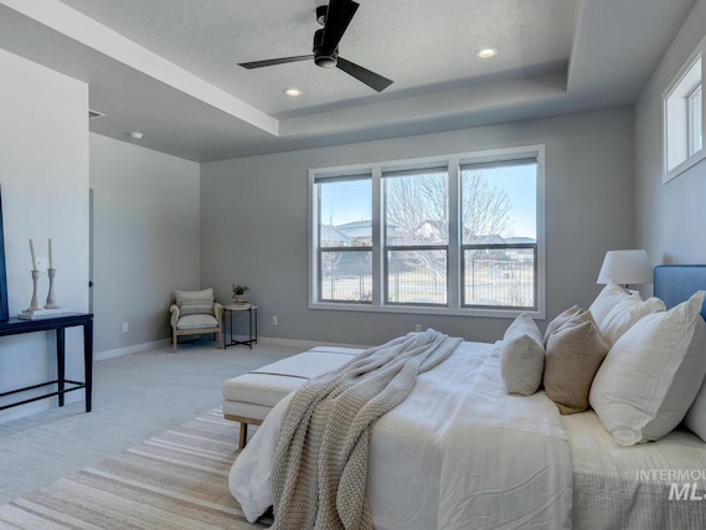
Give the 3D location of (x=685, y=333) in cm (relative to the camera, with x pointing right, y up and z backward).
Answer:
(114, -23, -135)

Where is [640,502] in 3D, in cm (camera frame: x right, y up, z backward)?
(90, -74, -123)

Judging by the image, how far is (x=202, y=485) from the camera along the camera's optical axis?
6.95 feet

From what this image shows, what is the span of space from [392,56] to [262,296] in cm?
373

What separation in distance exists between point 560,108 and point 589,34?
4.95ft

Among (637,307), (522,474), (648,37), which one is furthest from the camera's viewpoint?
(648,37)

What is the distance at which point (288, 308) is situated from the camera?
5.75m

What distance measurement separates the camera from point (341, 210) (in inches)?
219

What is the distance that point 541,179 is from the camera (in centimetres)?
441

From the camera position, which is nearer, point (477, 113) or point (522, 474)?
point (522, 474)

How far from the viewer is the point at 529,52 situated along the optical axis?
135 inches

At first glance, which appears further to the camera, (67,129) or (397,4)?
(67,129)

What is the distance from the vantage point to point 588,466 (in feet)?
4.30

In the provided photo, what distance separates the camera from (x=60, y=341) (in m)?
3.34

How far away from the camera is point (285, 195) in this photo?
18.9 ft

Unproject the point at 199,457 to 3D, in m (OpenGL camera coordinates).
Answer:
(-0.93, -1.16, -2.44)

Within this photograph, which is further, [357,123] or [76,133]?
[357,123]

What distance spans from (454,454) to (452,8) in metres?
2.90

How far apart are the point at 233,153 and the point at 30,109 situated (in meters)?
2.74

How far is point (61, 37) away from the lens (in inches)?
113

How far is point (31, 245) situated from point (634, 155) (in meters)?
5.50

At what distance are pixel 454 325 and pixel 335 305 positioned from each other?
1600 mm

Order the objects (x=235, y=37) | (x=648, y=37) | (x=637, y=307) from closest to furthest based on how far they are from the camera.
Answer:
(x=637, y=307), (x=648, y=37), (x=235, y=37)
